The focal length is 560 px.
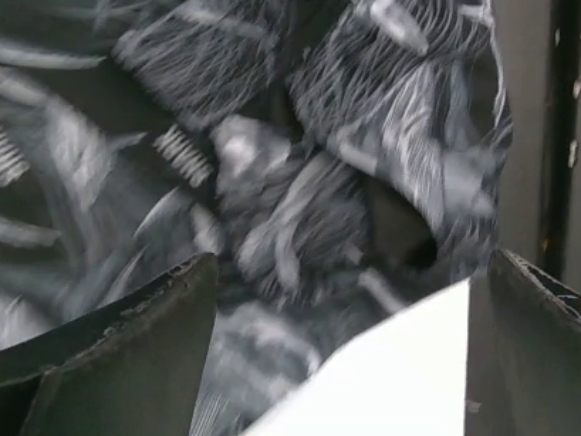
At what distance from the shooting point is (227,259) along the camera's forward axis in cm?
20.3

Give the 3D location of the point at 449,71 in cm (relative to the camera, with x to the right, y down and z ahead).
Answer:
(5.8, -5.3, 19.1)

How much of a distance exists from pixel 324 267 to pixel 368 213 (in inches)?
1.03

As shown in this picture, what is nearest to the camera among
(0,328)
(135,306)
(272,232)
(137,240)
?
(135,306)

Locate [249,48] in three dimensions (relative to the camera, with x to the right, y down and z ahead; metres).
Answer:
(-0.014, -0.059, 0.190)

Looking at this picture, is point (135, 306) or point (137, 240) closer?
point (135, 306)

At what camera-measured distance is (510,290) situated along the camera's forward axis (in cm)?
12.2

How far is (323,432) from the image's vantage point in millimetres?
275

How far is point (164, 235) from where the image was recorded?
8.57 inches

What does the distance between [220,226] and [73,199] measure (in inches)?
2.43

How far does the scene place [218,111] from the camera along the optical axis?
19.2 centimetres

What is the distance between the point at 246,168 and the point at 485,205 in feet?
0.279

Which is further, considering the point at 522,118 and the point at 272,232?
the point at 522,118

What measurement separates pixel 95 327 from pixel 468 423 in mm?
221

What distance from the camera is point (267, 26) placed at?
0.623ft

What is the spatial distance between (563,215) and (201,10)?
171 millimetres

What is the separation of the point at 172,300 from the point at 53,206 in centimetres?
12.9

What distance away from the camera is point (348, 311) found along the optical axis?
0.206 metres

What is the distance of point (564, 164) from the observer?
22.5 cm

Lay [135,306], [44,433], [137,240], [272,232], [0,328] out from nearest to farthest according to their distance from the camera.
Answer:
[44,433] < [135,306] < [272,232] < [137,240] < [0,328]

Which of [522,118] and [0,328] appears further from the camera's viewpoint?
[0,328]

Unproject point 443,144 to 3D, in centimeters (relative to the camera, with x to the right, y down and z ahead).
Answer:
(5.4, -2.6, 18.7)

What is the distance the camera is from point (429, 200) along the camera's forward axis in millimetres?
188
